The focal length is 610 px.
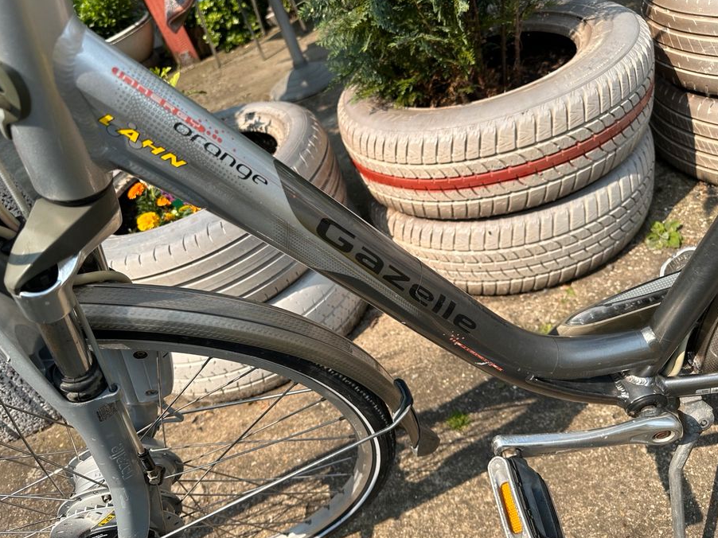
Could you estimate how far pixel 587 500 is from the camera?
165 cm

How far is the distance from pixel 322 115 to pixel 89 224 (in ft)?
9.76

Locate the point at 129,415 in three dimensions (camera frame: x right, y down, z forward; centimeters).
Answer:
(-47, 30, 125)

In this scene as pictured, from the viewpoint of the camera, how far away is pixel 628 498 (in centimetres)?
163

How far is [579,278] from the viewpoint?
88.4 inches

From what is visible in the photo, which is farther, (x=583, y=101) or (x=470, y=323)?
(x=583, y=101)

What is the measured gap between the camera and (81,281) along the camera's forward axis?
1.08m

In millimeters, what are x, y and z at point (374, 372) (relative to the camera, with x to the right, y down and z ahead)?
(34, 227, 1338)

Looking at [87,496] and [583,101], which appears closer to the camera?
[87,496]

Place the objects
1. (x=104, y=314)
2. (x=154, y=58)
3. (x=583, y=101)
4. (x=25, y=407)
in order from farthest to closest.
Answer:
(x=154, y=58) > (x=25, y=407) > (x=583, y=101) > (x=104, y=314)

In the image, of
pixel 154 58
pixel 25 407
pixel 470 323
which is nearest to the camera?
pixel 470 323

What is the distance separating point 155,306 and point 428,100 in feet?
4.78

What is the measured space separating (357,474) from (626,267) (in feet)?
4.25

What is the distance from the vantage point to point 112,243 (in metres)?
1.91

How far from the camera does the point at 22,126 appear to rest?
841 millimetres

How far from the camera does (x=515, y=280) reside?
83.7 inches

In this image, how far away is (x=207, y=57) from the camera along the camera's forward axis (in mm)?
5590

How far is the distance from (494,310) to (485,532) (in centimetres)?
80

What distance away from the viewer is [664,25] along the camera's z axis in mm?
2179

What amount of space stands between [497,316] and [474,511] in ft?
2.10

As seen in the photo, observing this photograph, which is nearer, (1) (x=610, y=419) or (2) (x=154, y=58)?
(1) (x=610, y=419)

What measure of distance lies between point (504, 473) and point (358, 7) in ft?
4.75

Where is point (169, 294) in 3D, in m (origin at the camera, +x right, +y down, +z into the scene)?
(-0.35, 0.05, 1.13)
